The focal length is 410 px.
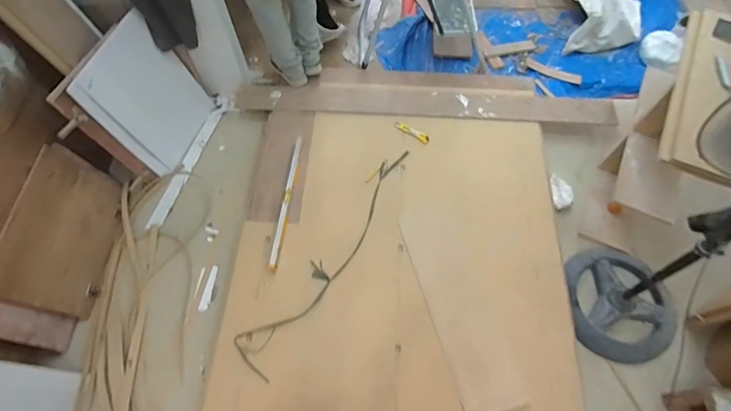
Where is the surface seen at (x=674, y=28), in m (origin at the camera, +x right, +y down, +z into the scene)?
(1.621, -0.925, 2.138)

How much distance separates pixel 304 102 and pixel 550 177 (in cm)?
115.0

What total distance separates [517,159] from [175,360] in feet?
5.22

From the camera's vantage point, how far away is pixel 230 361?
1.39m

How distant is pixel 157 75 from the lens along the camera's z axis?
169.2 centimetres

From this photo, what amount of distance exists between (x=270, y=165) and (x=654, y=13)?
2201mm

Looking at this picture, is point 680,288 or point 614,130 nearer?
point 680,288

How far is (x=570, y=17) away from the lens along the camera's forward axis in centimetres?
216.8

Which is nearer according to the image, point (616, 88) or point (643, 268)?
point (643, 268)

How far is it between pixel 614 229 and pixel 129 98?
204.7cm

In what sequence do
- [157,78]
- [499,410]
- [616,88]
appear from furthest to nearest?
[616,88] → [157,78] → [499,410]

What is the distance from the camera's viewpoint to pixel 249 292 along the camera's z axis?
4.951 feet

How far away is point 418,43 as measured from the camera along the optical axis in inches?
85.16

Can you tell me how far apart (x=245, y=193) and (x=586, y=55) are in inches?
74.74

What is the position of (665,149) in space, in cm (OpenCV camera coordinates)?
(94.4, -17.7, 128.6)

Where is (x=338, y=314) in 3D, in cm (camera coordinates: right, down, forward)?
(-9.7, 39.1, 146.9)

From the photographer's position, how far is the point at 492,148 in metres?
1.82

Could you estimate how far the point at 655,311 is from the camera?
1514 millimetres

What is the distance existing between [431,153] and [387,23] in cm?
97.4

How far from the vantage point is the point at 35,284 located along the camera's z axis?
1.38 m

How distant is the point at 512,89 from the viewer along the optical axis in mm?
1887

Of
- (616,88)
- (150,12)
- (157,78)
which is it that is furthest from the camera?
(616,88)

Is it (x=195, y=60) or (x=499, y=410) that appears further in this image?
(x=195, y=60)
